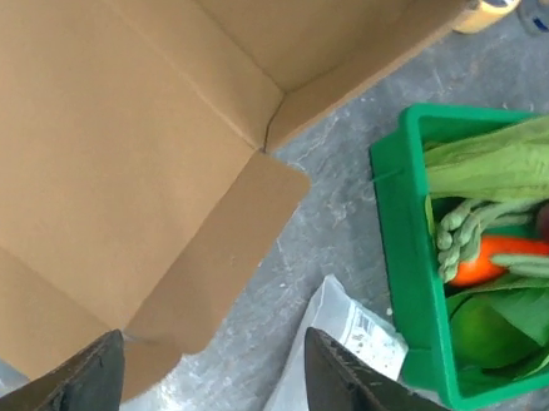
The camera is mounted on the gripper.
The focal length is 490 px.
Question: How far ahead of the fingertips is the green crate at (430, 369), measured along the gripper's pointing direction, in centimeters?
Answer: About 11.6 centimeters.

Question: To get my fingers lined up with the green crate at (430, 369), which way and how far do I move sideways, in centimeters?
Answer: I'd say 17.2 centimeters right.

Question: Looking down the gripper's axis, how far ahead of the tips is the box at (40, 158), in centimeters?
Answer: 18.7 centimeters ahead.

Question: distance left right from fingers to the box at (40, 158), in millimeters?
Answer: Maybe 114 millimeters left.

